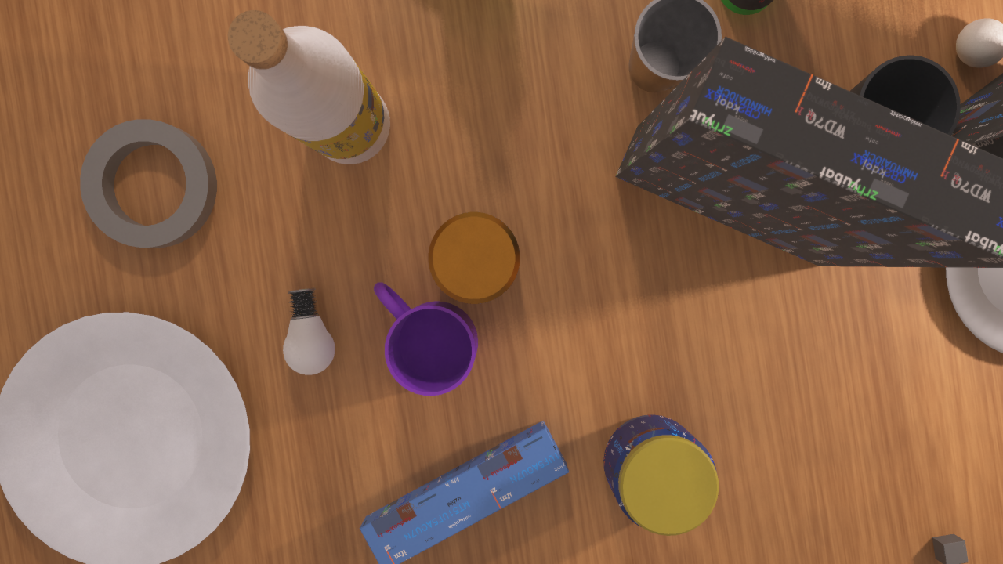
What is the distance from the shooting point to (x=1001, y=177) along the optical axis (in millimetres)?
475

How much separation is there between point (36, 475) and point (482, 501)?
0.412 m

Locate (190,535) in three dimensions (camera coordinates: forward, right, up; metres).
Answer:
(0.776, -0.283, -0.231)

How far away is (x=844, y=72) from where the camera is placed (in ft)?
2.577

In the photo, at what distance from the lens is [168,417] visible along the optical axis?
0.790 m

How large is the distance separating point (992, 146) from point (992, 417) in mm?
315

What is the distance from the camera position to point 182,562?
2.613 ft

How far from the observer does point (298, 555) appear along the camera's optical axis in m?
0.796

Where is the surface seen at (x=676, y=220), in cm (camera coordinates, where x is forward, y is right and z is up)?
(78.9, 16.2, 5.7)

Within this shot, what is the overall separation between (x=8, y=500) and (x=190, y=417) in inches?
6.93

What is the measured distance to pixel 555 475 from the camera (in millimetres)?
756

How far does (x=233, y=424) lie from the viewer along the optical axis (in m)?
0.776

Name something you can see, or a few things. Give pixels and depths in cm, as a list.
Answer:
- cup (671, 42): 77.3 cm
- can (474, 258): 68.0 cm

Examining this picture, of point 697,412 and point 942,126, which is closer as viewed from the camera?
point 942,126

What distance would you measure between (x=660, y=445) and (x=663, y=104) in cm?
27.4

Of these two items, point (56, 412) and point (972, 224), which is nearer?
point (972, 224)

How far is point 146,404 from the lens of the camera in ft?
2.590

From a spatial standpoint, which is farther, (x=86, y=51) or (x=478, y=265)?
(x=86, y=51)
